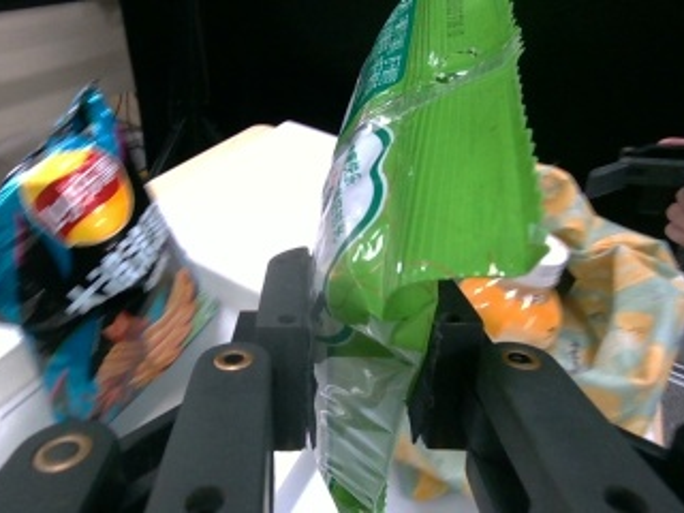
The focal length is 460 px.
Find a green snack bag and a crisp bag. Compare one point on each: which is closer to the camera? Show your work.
Green snack bag: pixel (430, 201), depth ~ 6.6 cm
Crisp bag: pixel (65, 266), depth ~ 25.1 cm
Compare the depths: 6.6 < 25.1
Closer: green snack bag
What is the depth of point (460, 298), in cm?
8.6
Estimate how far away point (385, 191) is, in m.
0.072
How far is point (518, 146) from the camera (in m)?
0.066
